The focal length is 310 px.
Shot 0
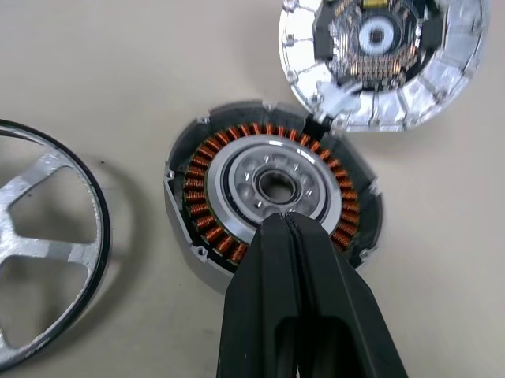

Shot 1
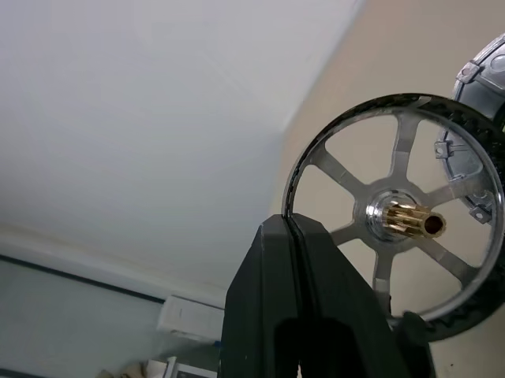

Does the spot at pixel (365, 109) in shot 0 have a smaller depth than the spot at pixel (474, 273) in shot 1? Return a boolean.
false
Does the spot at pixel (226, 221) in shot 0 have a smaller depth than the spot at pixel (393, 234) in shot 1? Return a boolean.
false
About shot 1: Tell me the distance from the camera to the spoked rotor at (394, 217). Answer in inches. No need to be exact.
about 4 inches
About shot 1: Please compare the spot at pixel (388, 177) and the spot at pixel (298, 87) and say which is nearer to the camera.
the spot at pixel (388, 177)
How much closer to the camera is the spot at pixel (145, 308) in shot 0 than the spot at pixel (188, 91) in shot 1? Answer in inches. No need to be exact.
25 inches
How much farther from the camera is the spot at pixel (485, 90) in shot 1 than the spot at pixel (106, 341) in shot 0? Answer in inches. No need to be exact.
1 inch
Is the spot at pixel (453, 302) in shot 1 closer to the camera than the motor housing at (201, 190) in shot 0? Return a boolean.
true
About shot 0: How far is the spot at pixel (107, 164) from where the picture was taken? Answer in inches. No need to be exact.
about 6 inches
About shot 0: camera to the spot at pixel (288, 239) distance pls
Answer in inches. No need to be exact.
about 3 inches
